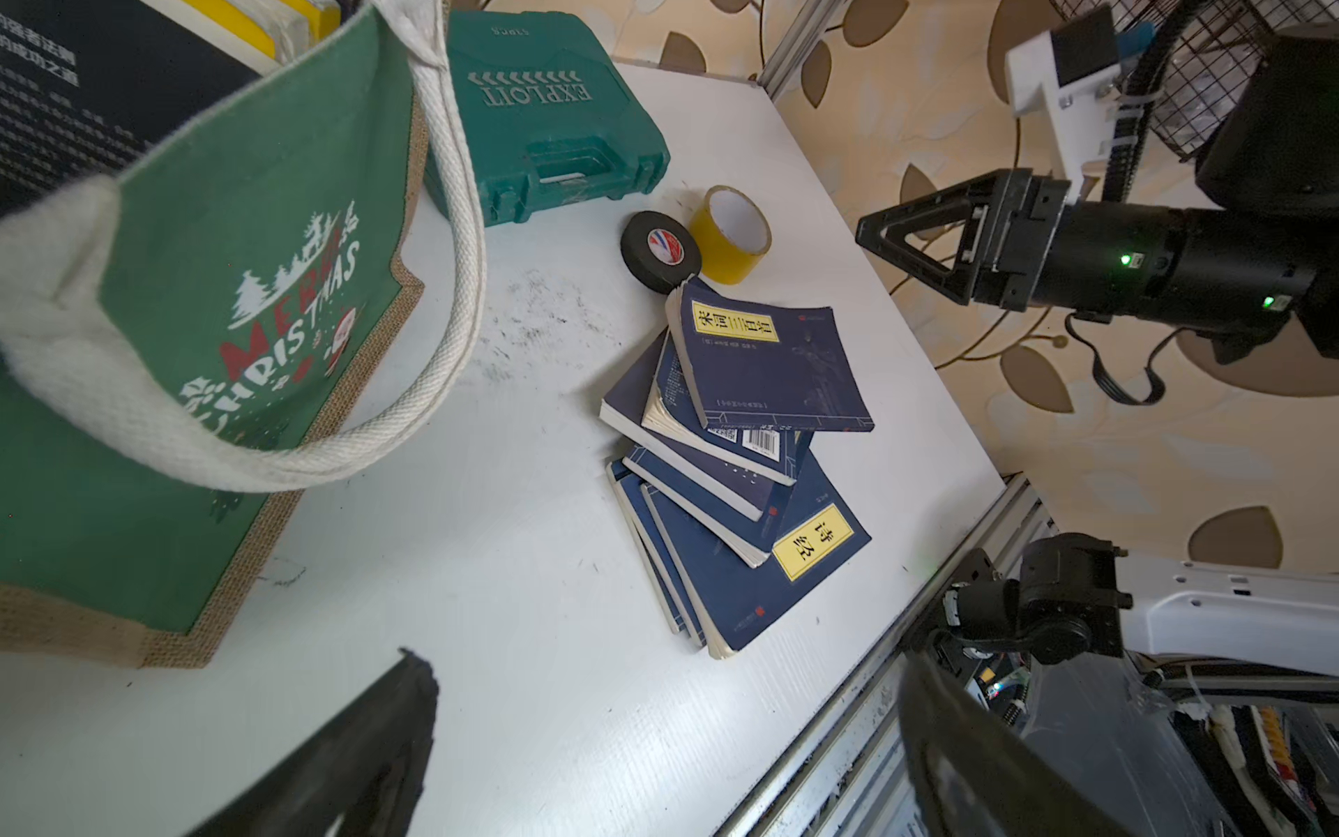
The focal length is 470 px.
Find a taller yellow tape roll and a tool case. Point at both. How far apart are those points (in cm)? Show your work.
Taller yellow tape roll: pixel (732, 234), depth ≈ 49.7 cm
Tool case: pixel (565, 137), depth ≈ 42.6 cm
Offset across the image ≈ 17.2 cm
Depth offset = 49.7 - 42.6 = 7.1 cm
Distance = sqrt(offset across the image^2 + depth offset^2) = sqrt(17.2^2 + 7.1^2) = 18.6 cm
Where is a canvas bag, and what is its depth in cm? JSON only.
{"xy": [211, 291], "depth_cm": 13.5}
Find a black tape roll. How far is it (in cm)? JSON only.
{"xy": [662, 257], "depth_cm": 47.5}
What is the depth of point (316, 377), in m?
0.26
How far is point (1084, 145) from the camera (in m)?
0.27
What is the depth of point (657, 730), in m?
0.32
